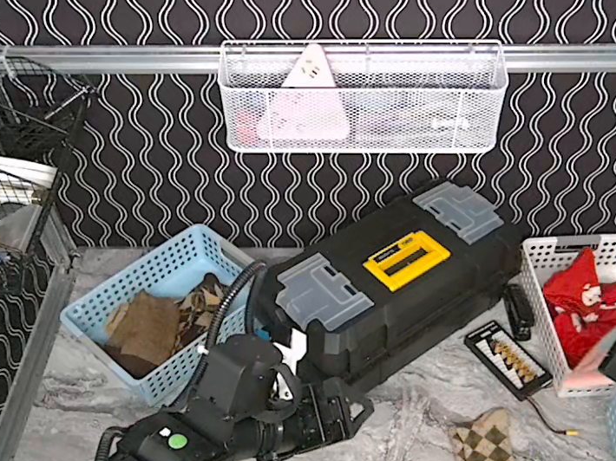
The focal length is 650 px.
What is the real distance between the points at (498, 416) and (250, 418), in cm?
51.1
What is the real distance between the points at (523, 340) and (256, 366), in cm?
64.5
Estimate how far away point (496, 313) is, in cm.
114.1
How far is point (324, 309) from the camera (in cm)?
90.9
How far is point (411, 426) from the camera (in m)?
1.001
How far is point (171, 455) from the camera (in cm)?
54.9
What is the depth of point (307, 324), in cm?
89.9
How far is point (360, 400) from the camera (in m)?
0.716
